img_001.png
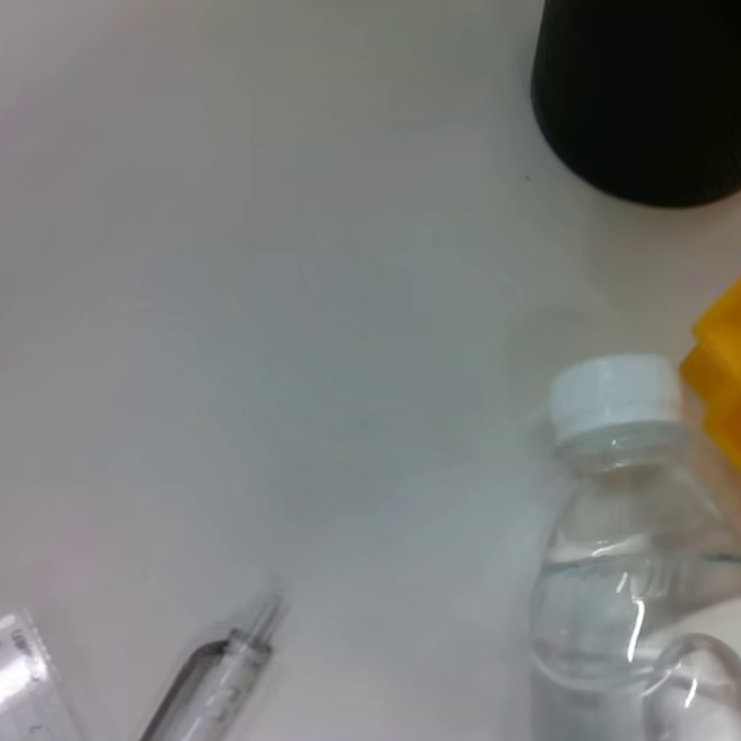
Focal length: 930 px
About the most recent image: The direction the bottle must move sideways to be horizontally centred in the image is left.
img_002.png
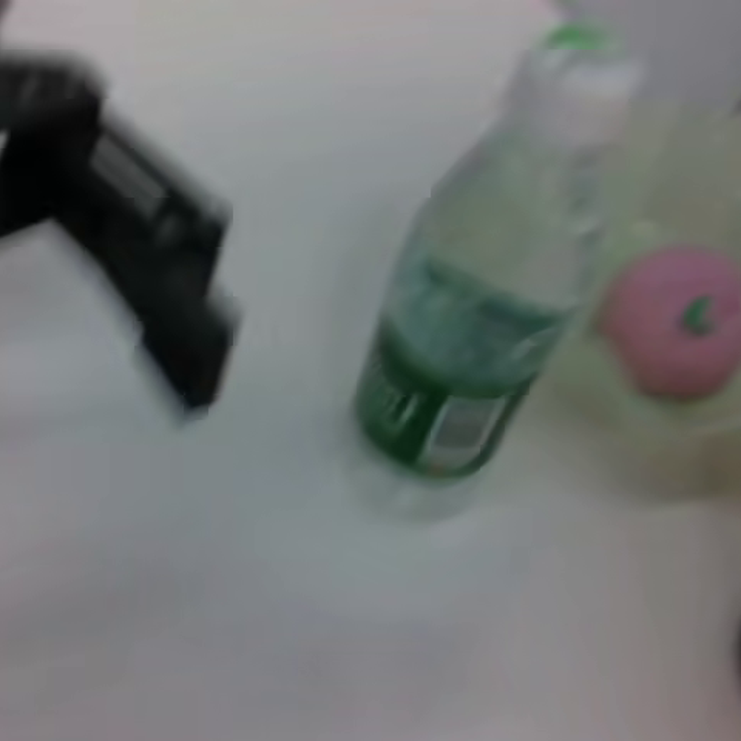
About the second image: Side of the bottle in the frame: right.
